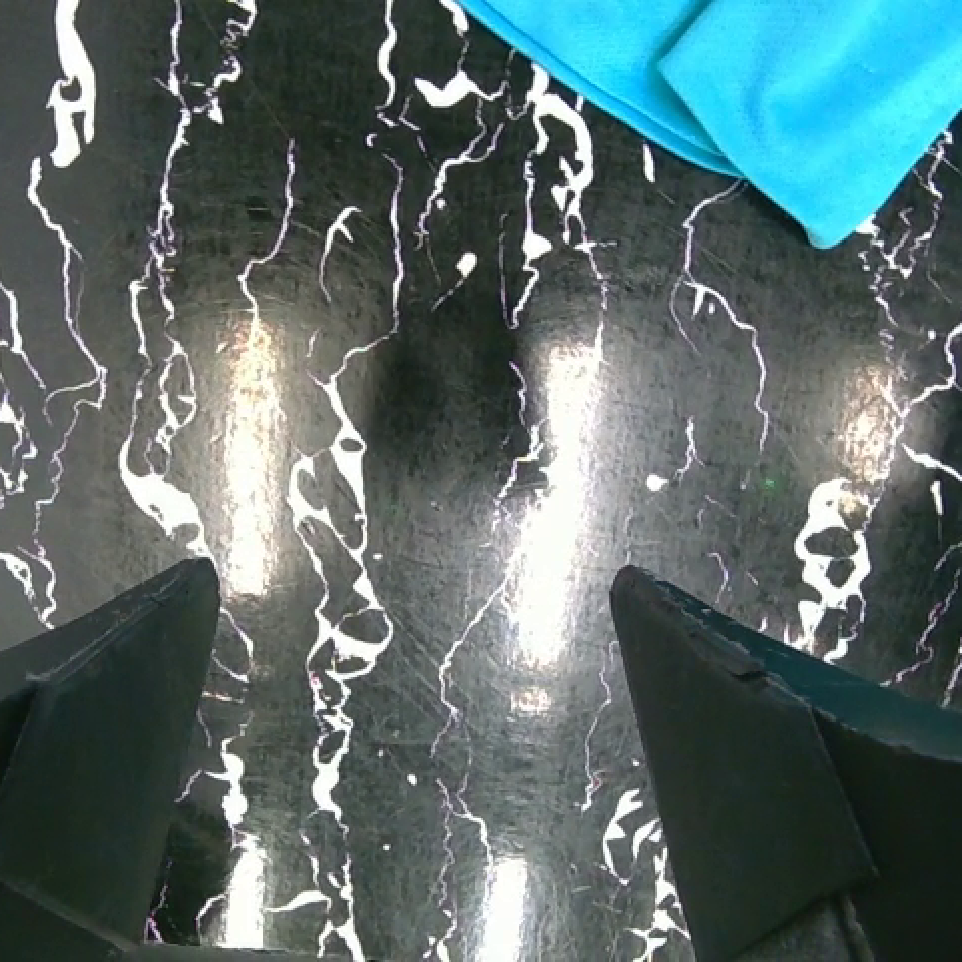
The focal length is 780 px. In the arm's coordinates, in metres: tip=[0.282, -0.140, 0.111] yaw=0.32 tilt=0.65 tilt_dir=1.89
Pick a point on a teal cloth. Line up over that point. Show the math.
Teal cloth: pixel (812, 99)
Going straight down, the gripper lands at: (419, 480)
Error right in the image ≈ 0.102 m
Error up in the image ≈ 0.108 m
Image right, in the arm's axes = (cos(yaw), sin(yaw)) = (cos(0.32), sin(0.32)) = (0.949, 0.315)
Image up, in the arm's axes = (-sin(yaw), cos(yaw)) = (-0.315, 0.949)
Move = error right · image right + error up · image up = 0.102 · (0.949, 0.315) + 0.108 · (-0.315, 0.949) = (0.063, 0.135) m
Goal = tip + move = (0.282, -0.140) + (0.063, 0.135) = (0.345, -0.005) m
Distance to move = √(0.063² + 0.135²) = 0.149 m
Lined up before the move (within 0.02 m)? 0.149 ≥ 0.02, so no
